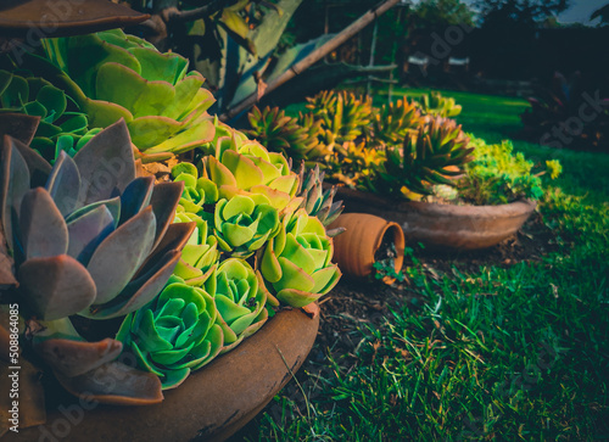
Q1. What's the camera depth reading for the thick fleshy leaf at (116, 385) (inches)?
A1. Approx. 19.1 inches

Q2. depth check: the echeveria rosette at (135, 90) vs the clay planter at (443, 219), which is farther
A2. The clay planter

Q3. Work out which of the rusty brown pot rim at (439, 206) and the spot at (373, 315) is closer to the camera.
A3. The spot at (373, 315)

Q4. Looking at this photo, what's the depth of the spot at (290, 206) (inches)?
A4. Approx. 24.6 inches

Q5. camera distance: the spot at (191, 33) less than the spot at (345, 110)?
A5. Yep

Q6. Along the viewing direction, how far away is the potted succulent arrangement at (412, 167) (inches)?
A6. Approx. 37.0 inches

